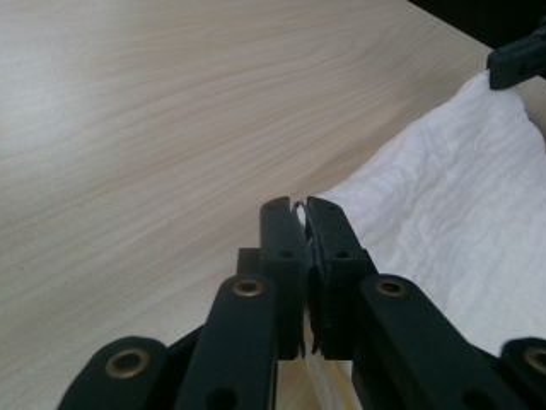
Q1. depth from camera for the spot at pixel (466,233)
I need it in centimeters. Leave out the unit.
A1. 21.8

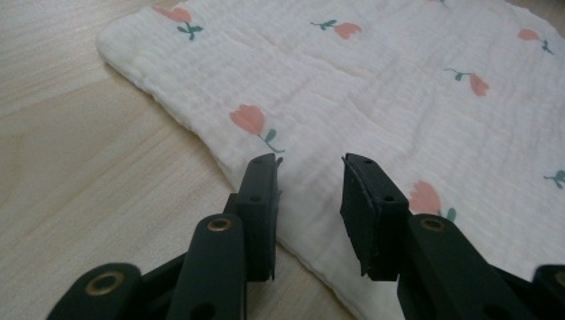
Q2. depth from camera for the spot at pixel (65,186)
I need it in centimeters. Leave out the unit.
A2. 10.0

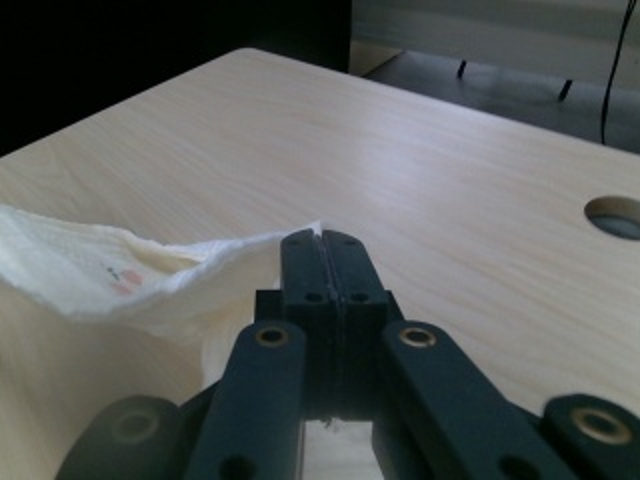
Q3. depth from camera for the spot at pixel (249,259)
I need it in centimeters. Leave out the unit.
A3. 17.2

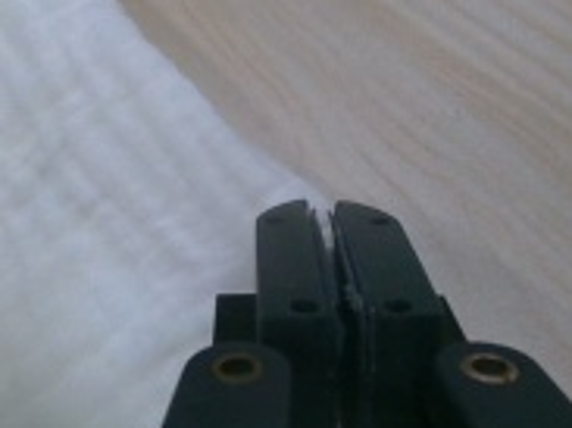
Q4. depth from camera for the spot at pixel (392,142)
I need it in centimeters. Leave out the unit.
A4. 12.7

